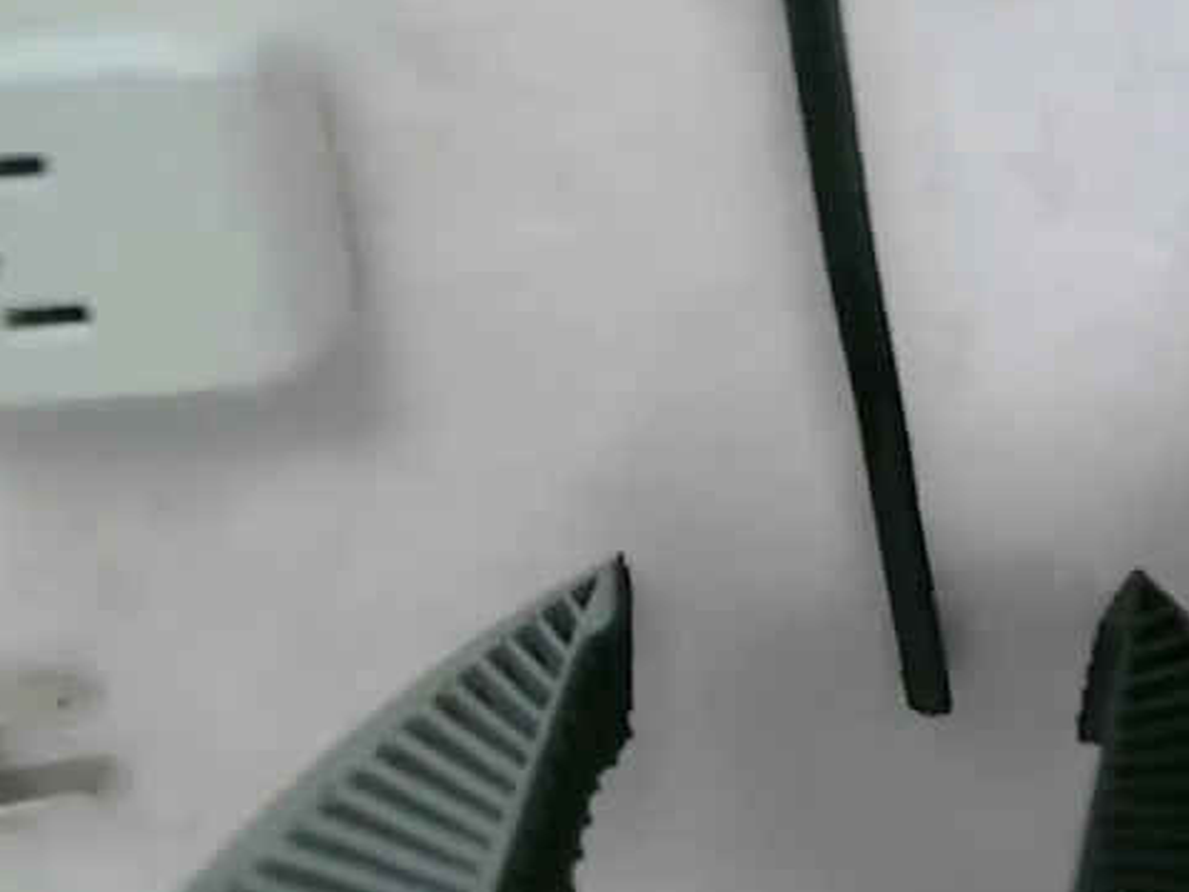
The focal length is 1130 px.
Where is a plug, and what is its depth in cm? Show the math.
Position in the image: (123, 230)
Edge pixels: (106, 39), (129, 397)
Size in pixels = sqrt((129 - 106)^2 + (397 - 39)^2) = 359 px
True size ≈ 3.2 cm
Distance from the camera = focal length * true size / size in pixels = 1130 * 3.2 / 359 = 10.1 cm
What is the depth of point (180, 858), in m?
0.138
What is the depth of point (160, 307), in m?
0.100
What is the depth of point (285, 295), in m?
0.099
